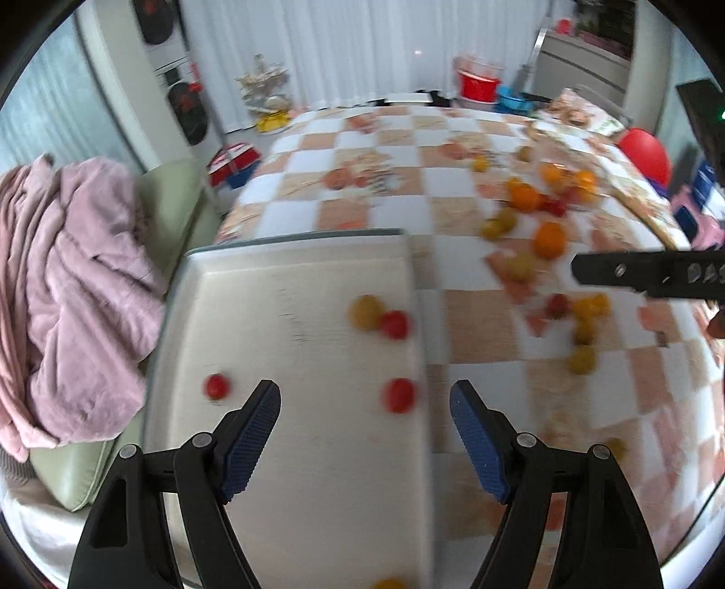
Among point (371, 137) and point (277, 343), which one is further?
point (371, 137)

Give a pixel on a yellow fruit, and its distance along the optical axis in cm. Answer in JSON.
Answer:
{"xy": [366, 312], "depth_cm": 20.2}

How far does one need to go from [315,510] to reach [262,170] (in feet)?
1.38

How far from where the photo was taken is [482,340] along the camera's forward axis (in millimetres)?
207

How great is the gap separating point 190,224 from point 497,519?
85.3cm

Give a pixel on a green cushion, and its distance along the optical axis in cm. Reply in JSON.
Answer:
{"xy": [172, 199], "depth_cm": 56.2}

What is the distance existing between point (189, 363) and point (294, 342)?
0.10 metres

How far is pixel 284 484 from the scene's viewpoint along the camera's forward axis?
16.1cm

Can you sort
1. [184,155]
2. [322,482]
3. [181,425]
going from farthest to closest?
[184,155] > [181,425] > [322,482]

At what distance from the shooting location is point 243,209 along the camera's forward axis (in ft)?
1.03

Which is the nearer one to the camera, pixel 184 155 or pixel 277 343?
pixel 277 343

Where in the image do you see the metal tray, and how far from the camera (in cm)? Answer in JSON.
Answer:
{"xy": [290, 281], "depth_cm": 24.5}

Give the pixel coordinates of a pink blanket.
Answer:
(76, 281)

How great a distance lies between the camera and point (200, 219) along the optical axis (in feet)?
2.21

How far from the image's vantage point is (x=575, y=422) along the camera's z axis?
161mm

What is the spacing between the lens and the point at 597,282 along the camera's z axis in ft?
0.37

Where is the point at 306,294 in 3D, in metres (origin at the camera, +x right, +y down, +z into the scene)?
(-0.051, -0.013, 0.237)

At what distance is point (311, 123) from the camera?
44.1 centimetres

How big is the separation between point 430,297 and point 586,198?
24.3cm

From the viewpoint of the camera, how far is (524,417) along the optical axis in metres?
0.17

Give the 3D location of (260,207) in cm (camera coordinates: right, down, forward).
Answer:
(-12.9, -12.7, 31.4)
